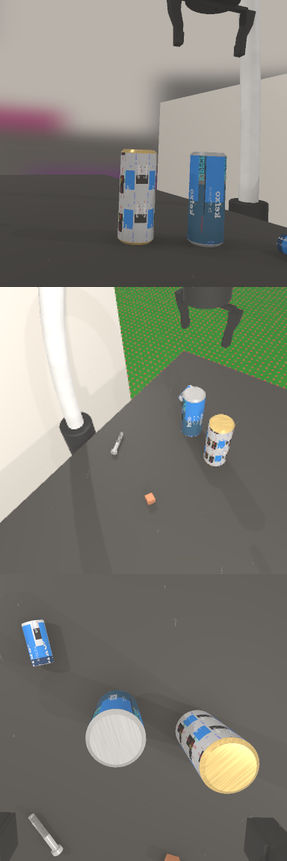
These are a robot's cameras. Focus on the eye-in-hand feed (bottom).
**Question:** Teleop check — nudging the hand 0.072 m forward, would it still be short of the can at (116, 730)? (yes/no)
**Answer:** Yes

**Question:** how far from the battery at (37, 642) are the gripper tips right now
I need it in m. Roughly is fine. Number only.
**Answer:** 0.29

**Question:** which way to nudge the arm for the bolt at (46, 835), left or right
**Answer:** left

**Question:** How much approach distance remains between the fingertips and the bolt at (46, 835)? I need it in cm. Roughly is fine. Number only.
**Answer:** 27

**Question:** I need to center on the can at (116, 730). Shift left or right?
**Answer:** left

